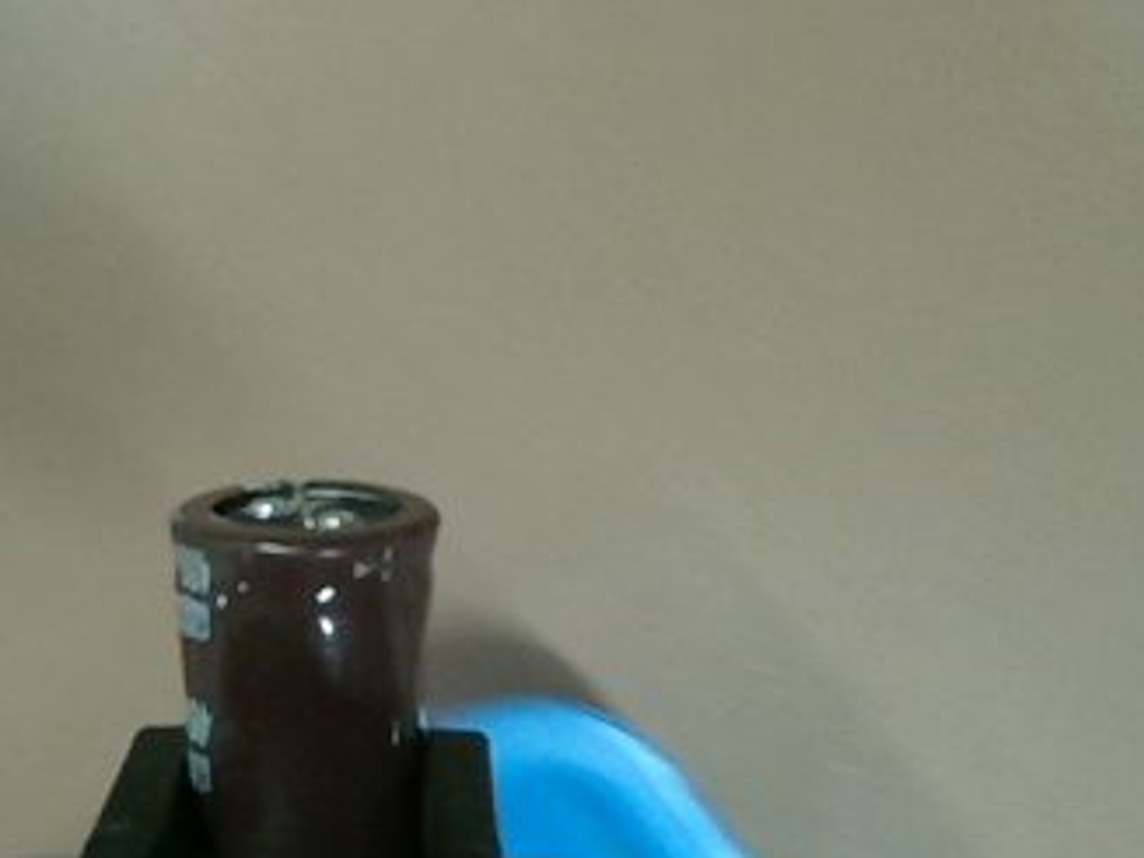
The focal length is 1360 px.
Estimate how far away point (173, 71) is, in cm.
30.8
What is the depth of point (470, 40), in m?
0.310
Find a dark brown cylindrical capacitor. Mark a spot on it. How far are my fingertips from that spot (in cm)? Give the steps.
Where the fingertips would meet: at (307, 857), depth: about 16.4 cm
Dark brown cylindrical capacitor: at (299, 572), depth: about 13.6 cm
Ahead = object depth - fingertip depth = 13.6 - 16.4 = -2.8 cm
Right of the fingertips: about 0.1 cm
Down from the fingertips: about -3.9 cm
Total distance = sqrt(ahead^2 + right^2 + down^2) = sqrt((-2.8)^2 + 0.1^2 + (-3.9)^2) = 4.8 cm
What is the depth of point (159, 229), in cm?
30.8
